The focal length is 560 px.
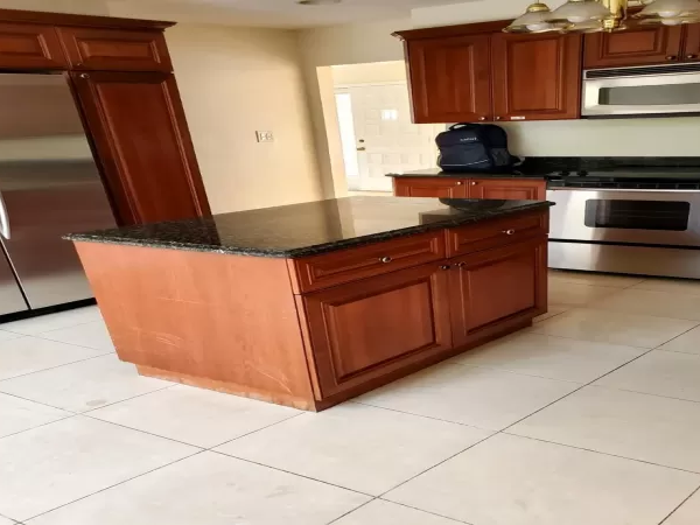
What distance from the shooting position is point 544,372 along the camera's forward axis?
96.3 inches

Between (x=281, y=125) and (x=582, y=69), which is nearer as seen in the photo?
(x=582, y=69)

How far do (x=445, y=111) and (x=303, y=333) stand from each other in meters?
2.97

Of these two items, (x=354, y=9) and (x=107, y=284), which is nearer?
(x=107, y=284)

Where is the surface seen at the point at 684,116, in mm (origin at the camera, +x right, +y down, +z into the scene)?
(2174, -952, 3682)

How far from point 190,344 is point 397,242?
1047mm

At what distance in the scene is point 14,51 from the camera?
3.48m

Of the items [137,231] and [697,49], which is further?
[697,49]

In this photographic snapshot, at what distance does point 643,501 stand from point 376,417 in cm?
95

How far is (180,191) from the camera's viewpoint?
4.26 metres

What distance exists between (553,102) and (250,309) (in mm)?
2901

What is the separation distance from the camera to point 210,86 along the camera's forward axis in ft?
17.7

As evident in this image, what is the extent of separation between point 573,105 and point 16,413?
151 inches

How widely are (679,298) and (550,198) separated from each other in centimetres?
108

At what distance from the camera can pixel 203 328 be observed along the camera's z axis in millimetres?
2471

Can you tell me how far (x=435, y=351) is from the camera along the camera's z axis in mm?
2551

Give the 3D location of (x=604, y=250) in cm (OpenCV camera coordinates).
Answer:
(171, -8, 380)

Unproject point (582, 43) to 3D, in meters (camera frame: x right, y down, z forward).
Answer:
(1.58, -1.49, 3.85)

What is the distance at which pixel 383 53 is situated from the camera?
5662mm

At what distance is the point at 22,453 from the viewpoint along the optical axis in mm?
2166

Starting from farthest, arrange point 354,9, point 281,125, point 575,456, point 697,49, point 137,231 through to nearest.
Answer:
1. point 281,125
2. point 354,9
3. point 697,49
4. point 137,231
5. point 575,456

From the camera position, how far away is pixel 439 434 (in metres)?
2.04

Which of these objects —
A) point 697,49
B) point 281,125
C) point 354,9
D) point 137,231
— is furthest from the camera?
point 281,125
